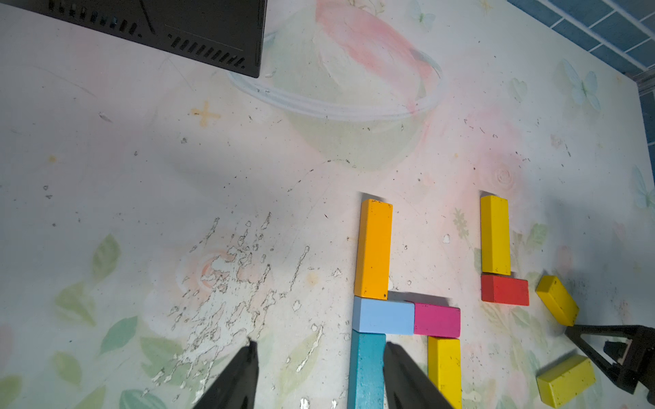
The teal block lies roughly 14.2 centimeters from the fingertips.
